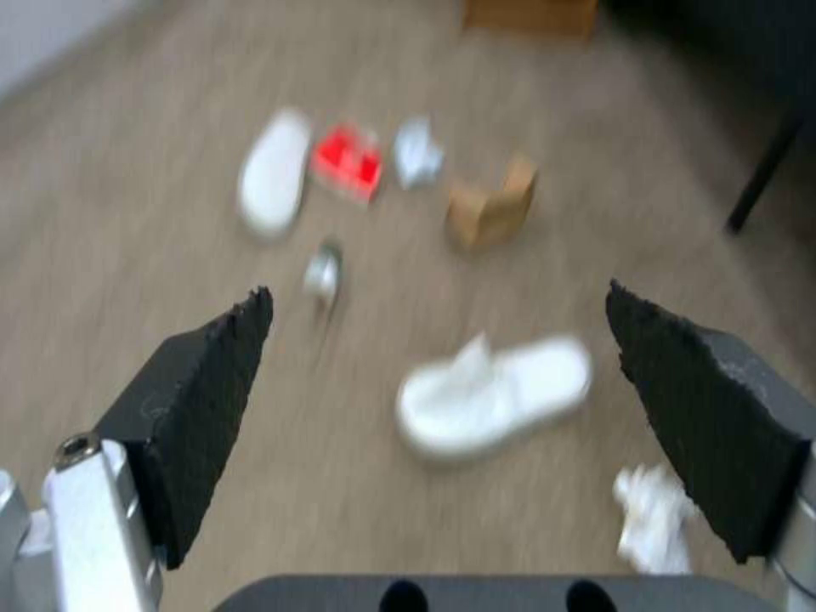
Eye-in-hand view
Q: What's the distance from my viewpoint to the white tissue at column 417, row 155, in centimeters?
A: I'd estimate 84.3 cm.
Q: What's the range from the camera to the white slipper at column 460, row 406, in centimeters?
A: I'd estimate 51.5 cm.
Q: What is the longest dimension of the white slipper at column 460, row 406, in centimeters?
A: I'd guess 26.3 cm.
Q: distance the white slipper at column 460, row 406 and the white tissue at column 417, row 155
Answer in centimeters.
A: Estimated: 46.2 cm.
